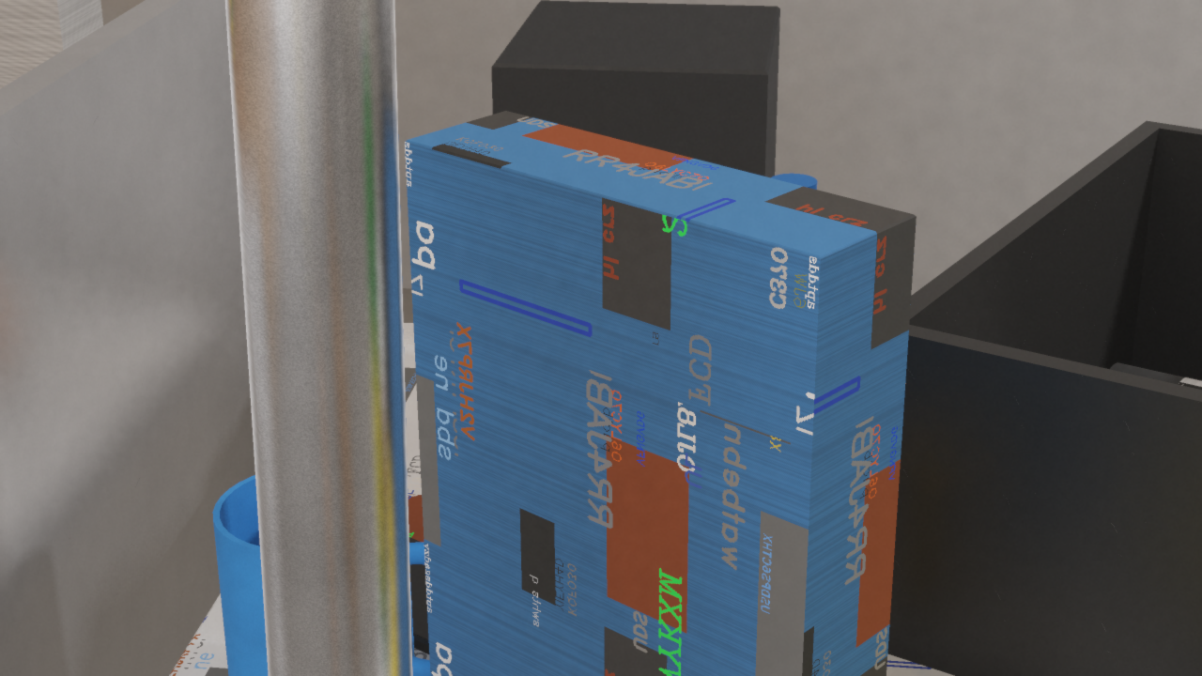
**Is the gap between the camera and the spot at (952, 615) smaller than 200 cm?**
yes

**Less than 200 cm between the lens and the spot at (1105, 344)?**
yes

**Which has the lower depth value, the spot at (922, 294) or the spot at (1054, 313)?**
spot at (922, 294)

